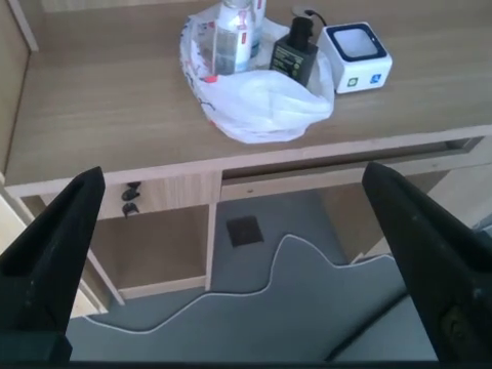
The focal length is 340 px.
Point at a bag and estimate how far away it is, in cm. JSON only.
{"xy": [263, 109], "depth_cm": 46.0}
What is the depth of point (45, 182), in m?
0.46
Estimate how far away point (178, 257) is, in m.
0.97
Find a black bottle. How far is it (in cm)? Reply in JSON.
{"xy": [295, 51], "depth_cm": 48.4}
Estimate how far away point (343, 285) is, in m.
1.06
